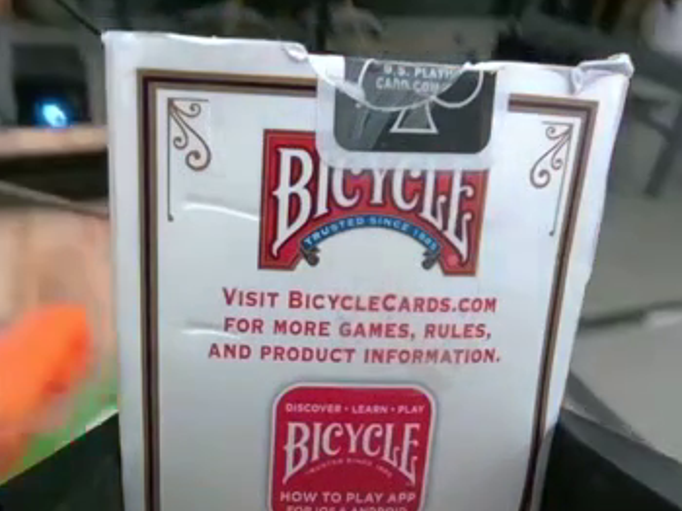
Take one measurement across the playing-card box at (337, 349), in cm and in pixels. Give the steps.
Real span ≈ 6.0 cm
Edges: (121, 349), (571, 349)
Apparent span = 571 − 121 = 450 px
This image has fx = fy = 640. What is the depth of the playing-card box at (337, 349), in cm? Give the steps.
Depth = focal length × real span ÷ apparent span = 640 × 6.0 ÷ 450 = 8.5 cm
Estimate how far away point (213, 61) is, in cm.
7.1
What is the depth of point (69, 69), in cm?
207.6
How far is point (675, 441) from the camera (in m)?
1.568
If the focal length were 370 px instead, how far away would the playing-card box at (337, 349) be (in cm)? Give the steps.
Depth = focal length × real span ÷ apparent span = 370 × 6.0 ÷ 450 = 4.9 cm
